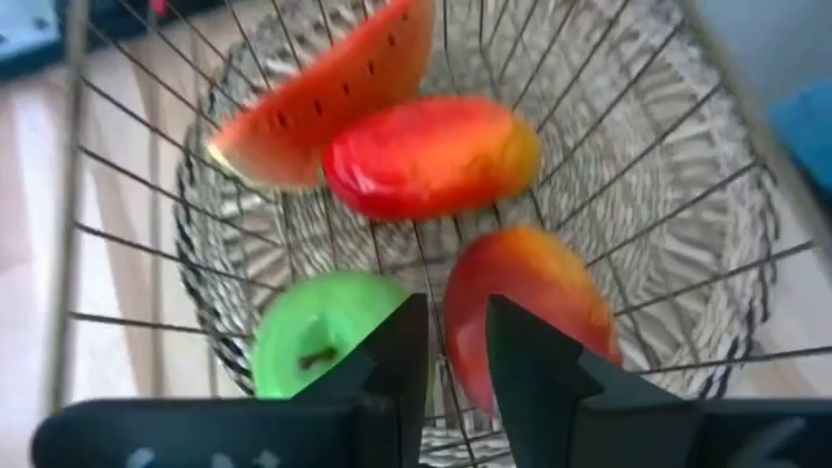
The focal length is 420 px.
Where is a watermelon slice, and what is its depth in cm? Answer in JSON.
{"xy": [325, 90], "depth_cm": 20.8}
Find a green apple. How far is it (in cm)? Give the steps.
Pixel: (319, 345)
Endpoints: (252, 376), (374, 275)
Size in the image = √((374 - 252)² + (376 - 275)²) = 158 px
True size ≈ 6.7 cm
Depth = focal length × true size / size in the image = 420 × 6.7 / 158 = 17.8 cm
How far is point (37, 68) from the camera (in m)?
0.301
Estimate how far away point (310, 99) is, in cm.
20.6
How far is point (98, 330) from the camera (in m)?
0.244
